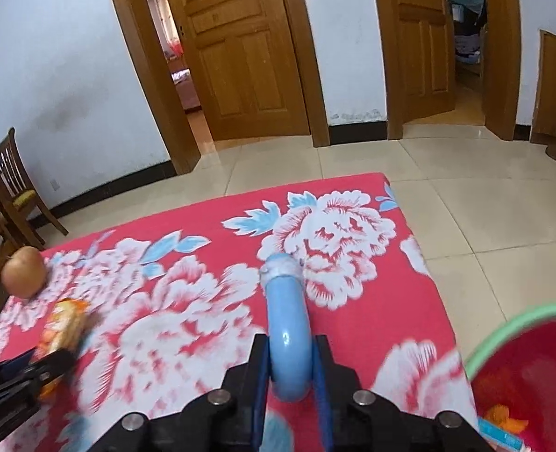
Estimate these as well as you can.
What is the depth value of the surface at column 273, row 118, in metres? Just the number. -> 1.85
Can you tell me whether the surface at column 95, row 187 or the surface at column 317, row 103 is closer to the camera? -> surface at column 317, row 103
Estimate depth: the surface at column 192, row 57. (Unit: metres) Just the number. -> 1.71
Q: distance between the surface at column 275, row 139 and the surface at column 390, row 329, in metres? Just the number. -> 1.85
What's the z-distance of the surface at column 275, row 139 from the camera, in metres? Just the number. -> 1.89
What depth would a depth sensor at the camera report for the surface at column 381, row 383, in metres? Just the number. -> 0.13
Give me the range from the camera to the surface at column 390, row 329. (Unit: metres) Just the number. -> 0.16
Based on this photo, what's the distance between the surface at column 95, row 187 and the surface at column 317, row 103, in metres? Just the number. -> 1.67
